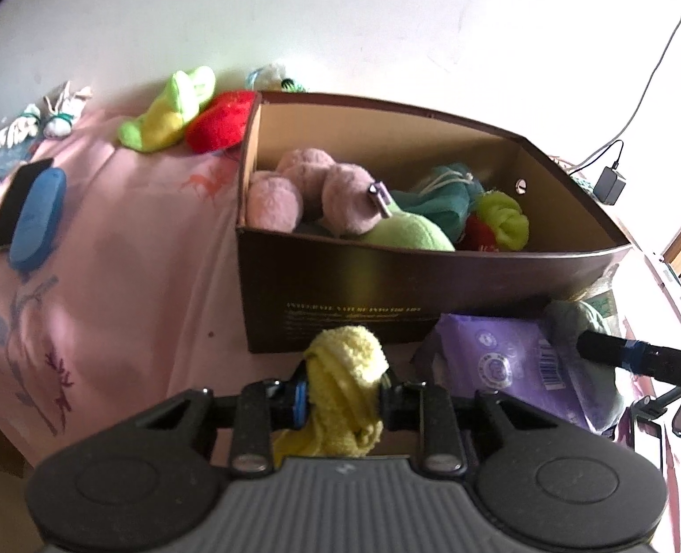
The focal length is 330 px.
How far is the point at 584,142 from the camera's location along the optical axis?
2.011 feet

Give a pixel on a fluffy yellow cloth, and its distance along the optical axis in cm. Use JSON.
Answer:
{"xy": [345, 360], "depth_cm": 11.7}

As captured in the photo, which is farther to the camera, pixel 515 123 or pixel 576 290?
pixel 515 123

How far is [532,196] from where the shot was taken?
34.0 cm

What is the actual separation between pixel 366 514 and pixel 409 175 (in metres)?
0.364

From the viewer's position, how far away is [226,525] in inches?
1.59

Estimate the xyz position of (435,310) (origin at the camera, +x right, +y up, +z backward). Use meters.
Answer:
(0.055, -0.019, -0.187)

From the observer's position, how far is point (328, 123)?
0.302m

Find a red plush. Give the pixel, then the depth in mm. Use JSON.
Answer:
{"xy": [223, 122], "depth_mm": 374}

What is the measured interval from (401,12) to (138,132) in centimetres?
45.3

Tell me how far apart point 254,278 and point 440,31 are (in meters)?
0.562

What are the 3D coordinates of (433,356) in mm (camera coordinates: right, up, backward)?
(56, -49, -191)

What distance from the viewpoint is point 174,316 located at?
236 millimetres

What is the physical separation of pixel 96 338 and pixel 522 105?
0.787 meters

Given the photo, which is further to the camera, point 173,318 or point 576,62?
point 576,62

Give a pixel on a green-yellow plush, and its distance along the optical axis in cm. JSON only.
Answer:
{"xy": [170, 113], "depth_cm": 35.5}

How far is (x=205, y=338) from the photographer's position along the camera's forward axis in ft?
0.713

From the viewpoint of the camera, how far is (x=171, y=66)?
16.96 inches

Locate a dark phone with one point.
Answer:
(16,206)

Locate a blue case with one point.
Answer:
(38, 219)

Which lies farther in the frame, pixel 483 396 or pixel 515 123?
pixel 515 123

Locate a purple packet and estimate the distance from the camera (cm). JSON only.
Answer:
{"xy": [501, 360], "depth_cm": 16.5}

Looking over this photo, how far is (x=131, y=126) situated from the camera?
361 mm
